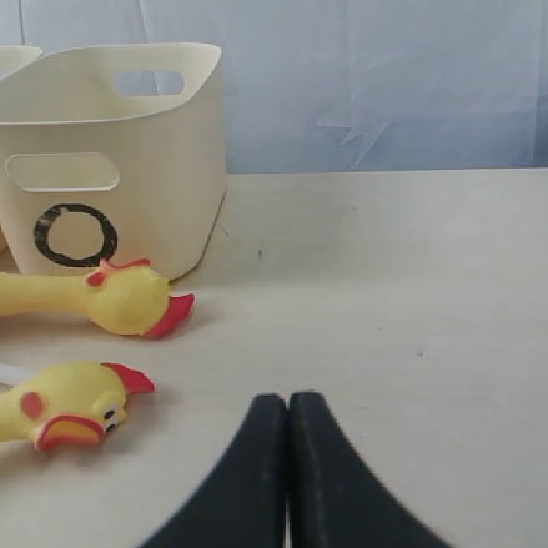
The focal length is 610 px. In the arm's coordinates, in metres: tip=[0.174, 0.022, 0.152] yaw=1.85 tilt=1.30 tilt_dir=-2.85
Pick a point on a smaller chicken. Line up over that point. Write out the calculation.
Smaller chicken: pixel (74, 402)
Where the gripper would land: below the image
Gap right in the image ≈ -0.122 m
Gap up in the image ≈ 0.158 m
Image right, in the arm's axes = (cos(yaw), sin(yaw)) = (cos(1.85), sin(1.85)) = (-0.276, 0.961)
Image up, in the arm's axes = (-sin(yaw), cos(yaw)) = (-0.961, -0.276)
Move = gap right × image right + gap up × image up = -0.122 × (-0.276, 0.961) + 0.158 × (-0.961, -0.276) = (-0.118, -0.161) m
New position = tip + move = (0.174, 0.022) + (-0.118, -0.161) = (0.056, -0.139) m
Length of the move = √((-0.118)² + (-0.161)²) = 0.200 m
Lined up before the move (within 0.02 m)? 0.200 ≥ 0.02, so no
